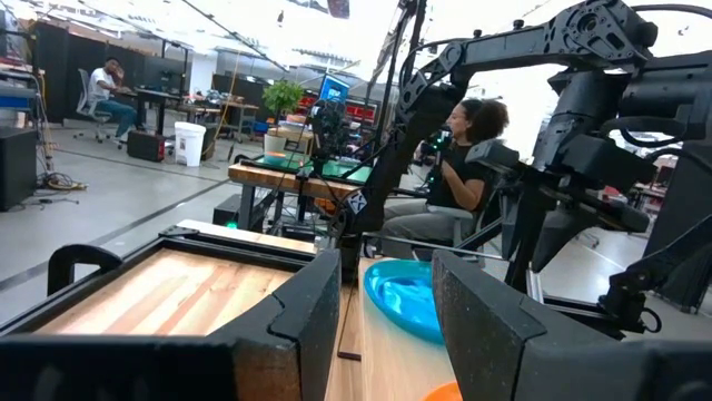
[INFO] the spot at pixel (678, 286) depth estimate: 3258 millimeters
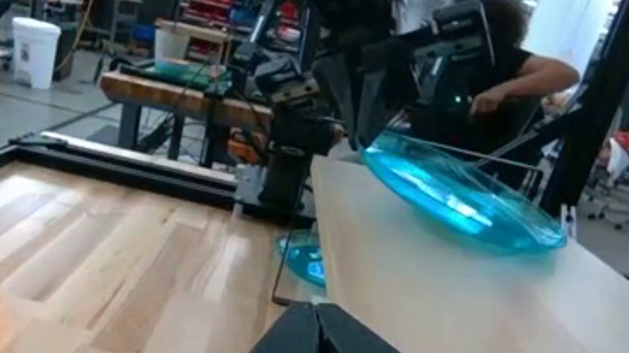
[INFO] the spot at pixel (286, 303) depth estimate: 542 millimeters
